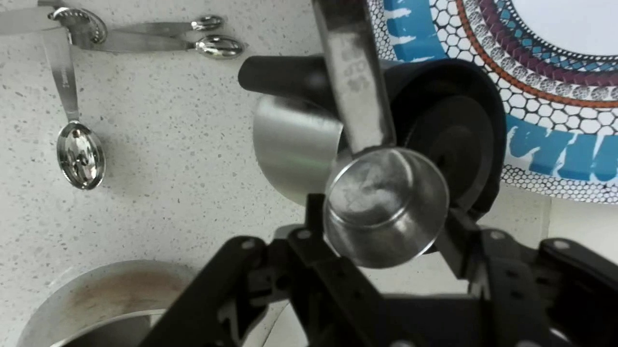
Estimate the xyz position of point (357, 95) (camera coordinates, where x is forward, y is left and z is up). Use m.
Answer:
(0.140, -0.018, 0.032)

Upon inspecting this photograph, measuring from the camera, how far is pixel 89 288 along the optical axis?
26.9 cm

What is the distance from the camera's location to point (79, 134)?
10.49 inches

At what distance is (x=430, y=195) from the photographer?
0.16 m

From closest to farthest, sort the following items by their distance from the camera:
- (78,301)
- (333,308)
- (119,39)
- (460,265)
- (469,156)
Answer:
(333,308), (460,265), (469,156), (78,301), (119,39)

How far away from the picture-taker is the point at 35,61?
0.26 metres

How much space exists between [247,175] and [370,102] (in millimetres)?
231

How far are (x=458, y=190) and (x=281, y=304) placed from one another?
0.839ft

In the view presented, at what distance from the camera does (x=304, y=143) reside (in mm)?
260

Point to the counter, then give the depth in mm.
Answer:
(179, 203), 327 mm

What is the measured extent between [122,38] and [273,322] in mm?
321

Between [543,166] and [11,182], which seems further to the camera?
[543,166]

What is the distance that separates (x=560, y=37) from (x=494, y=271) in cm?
30.3

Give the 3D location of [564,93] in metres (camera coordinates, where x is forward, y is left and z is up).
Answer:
(0.313, -0.223, 0.072)

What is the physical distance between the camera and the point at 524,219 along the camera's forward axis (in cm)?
46.6

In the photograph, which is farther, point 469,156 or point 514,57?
point 514,57

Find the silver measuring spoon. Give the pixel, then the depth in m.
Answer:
[369, 120], 0.142 m

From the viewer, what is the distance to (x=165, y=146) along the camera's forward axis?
0.31 meters

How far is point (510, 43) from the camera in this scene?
32.4 centimetres
